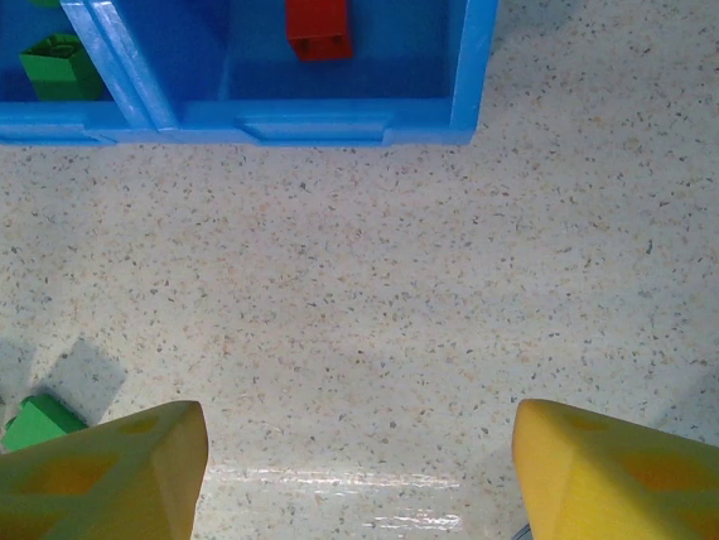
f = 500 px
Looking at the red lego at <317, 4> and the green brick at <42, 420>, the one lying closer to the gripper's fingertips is the red lego.
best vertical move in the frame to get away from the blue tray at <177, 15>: down
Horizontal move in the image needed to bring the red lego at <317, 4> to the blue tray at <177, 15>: left.
